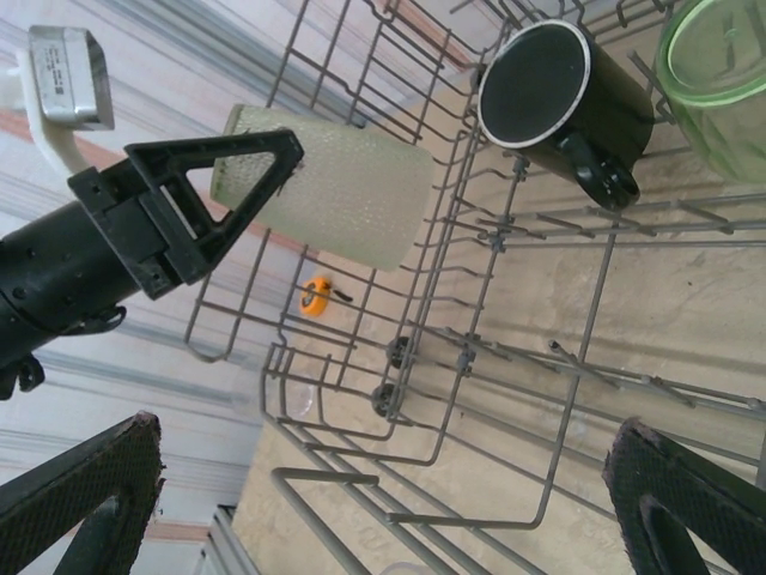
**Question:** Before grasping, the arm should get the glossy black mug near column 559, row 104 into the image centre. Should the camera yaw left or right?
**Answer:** right

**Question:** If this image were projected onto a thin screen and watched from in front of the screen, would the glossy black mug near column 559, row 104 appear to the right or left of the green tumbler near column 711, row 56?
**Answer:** left

